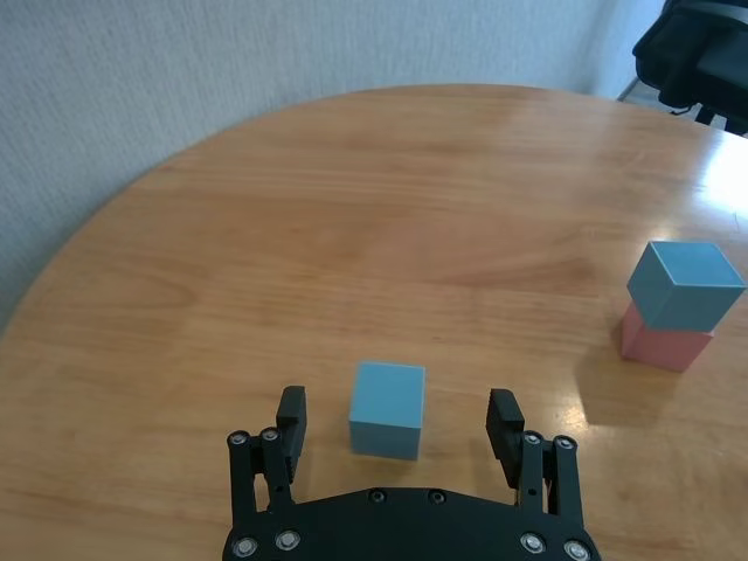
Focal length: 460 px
- How much is the width of the loose light blue block at (x=388, y=409)? In centimetres, please.
- Around 3.0 cm across.
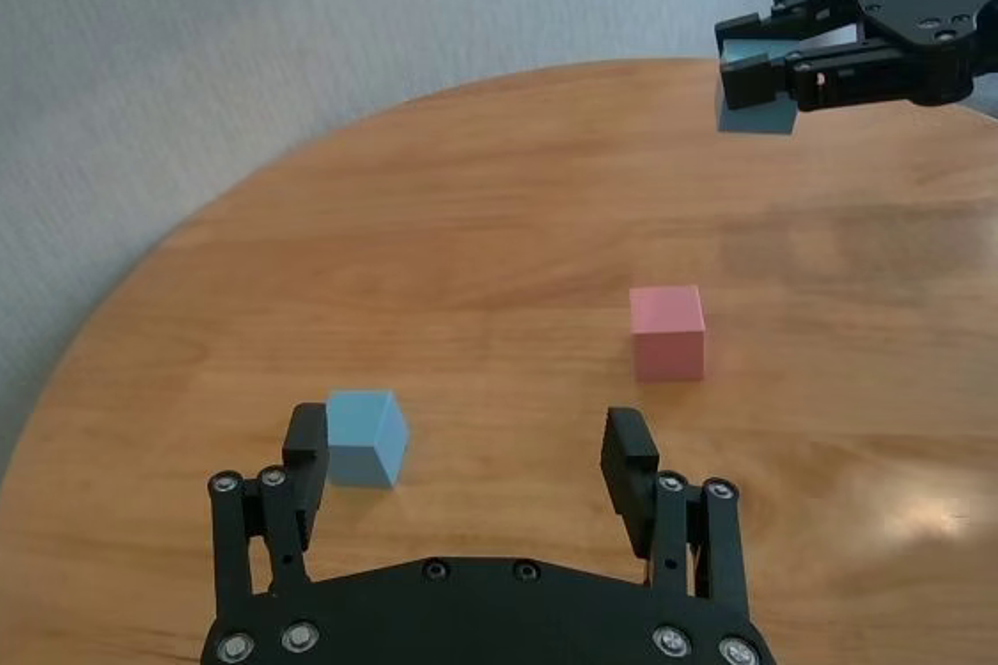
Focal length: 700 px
- How much is the width of the pink block at (x=669, y=332)? In centimetres, please.
- Around 3.0 cm across.
